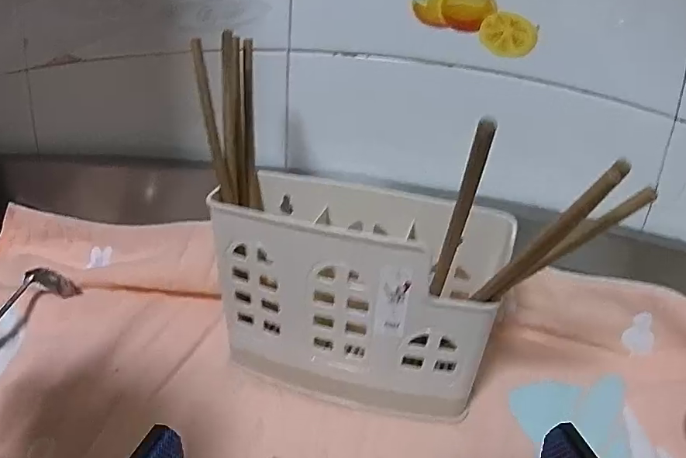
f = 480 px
relative to the white utensil holder near (323, 277), is the metal utensil near (43, 277) left or right in the picture? left
Would you say the white utensil holder near (323, 277) is narrower than 350 mm? (Y/N) Y
